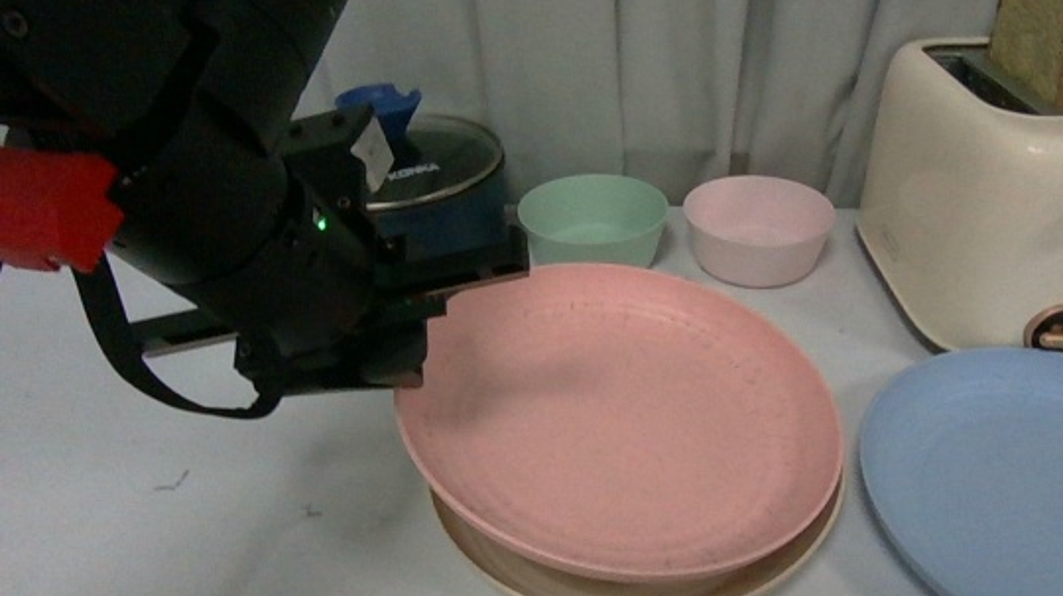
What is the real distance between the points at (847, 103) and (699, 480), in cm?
36.7
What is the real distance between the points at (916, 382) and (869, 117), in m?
0.246
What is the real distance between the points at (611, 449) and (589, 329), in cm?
10.0
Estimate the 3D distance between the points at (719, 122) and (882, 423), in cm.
29.9
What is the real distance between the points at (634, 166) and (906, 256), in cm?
24.2
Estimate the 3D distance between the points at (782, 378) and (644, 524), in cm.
13.7
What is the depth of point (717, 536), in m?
0.386
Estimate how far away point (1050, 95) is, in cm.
49.3
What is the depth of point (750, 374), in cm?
48.3
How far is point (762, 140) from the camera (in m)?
0.644
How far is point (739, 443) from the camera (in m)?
0.446
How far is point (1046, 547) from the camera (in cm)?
39.9
